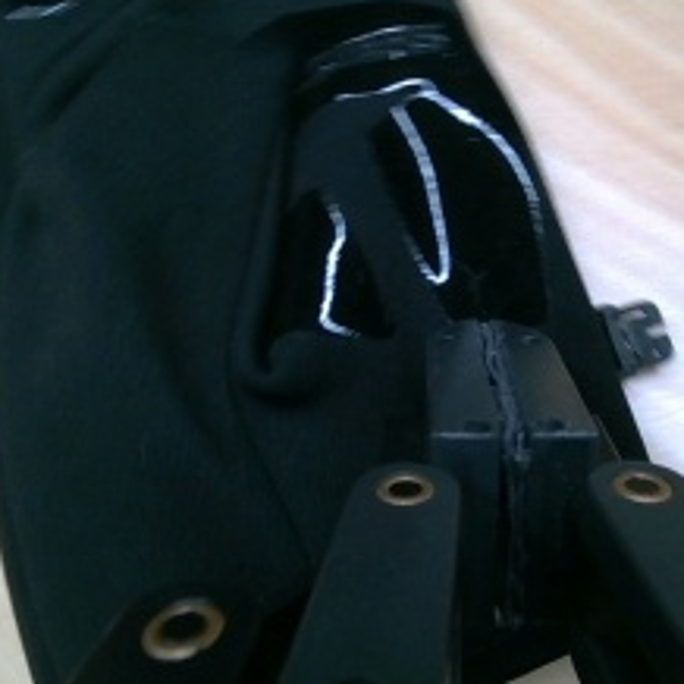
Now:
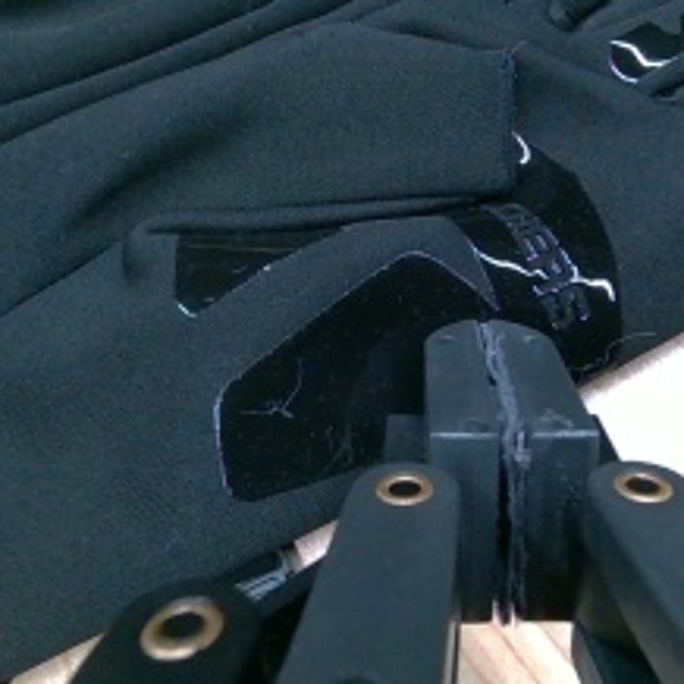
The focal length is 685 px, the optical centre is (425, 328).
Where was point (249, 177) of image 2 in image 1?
out of view
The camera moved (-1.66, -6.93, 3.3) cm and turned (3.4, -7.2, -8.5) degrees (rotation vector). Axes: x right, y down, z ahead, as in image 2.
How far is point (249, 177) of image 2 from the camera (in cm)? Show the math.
Match in image 1: out of view, so can't triangulate
Depth: about 12.8 cm
